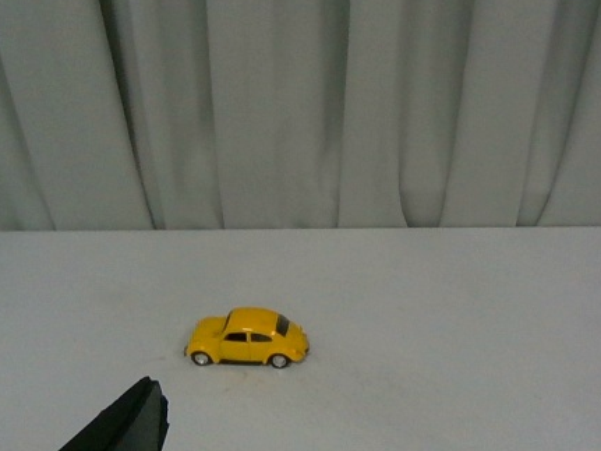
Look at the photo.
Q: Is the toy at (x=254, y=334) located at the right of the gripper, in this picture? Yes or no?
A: no
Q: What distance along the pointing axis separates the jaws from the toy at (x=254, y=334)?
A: The toy at (x=254, y=334): 295 mm.
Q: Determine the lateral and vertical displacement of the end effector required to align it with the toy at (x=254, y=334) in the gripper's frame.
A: Shift 63 mm left and 220 mm down.
